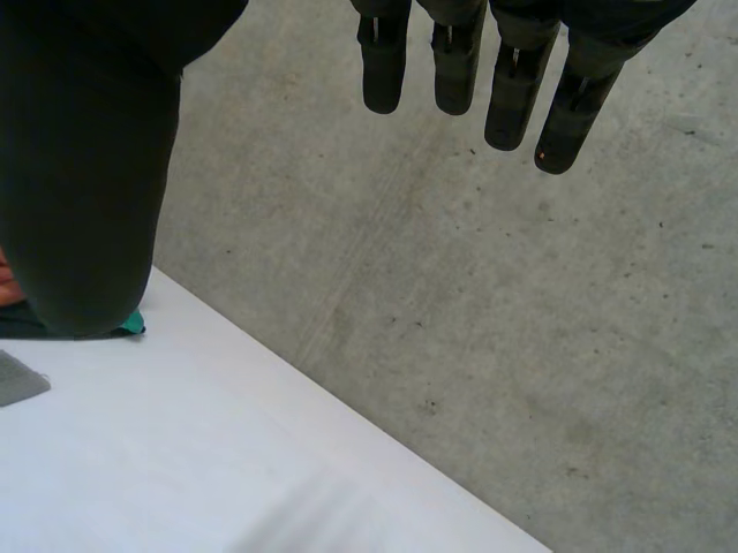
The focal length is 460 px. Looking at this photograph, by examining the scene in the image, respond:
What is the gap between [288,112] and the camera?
0.757 meters

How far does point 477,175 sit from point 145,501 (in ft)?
1.818

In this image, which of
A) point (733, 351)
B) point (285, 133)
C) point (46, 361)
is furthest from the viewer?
point (285, 133)

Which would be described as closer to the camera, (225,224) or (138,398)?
(138,398)

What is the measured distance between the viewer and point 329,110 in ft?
2.409

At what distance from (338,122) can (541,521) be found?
65.6 centimetres

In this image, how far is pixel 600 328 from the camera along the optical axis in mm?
600

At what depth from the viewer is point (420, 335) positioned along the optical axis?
2.216 feet

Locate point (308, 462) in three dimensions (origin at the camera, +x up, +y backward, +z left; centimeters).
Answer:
(-20.9, -49.9, 6.2)

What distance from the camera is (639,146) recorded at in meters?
0.593

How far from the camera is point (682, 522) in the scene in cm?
56.3

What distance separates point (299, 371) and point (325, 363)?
0.156 ft

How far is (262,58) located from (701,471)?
88.4 cm

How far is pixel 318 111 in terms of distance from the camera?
740 mm

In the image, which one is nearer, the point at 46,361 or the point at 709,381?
the point at 46,361

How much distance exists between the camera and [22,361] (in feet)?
1.351

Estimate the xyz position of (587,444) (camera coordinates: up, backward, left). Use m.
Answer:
(-0.228, -0.600, -0.296)

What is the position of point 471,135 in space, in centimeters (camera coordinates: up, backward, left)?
(20.1, -66.3, -15.5)

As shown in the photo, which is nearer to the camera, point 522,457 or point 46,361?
point 46,361

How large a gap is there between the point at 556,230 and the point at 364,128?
32.6 centimetres

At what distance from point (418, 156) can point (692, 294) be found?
40.8 centimetres

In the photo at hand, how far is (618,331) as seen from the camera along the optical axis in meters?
0.593

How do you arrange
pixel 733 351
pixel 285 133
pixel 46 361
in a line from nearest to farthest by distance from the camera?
pixel 46 361, pixel 733 351, pixel 285 133
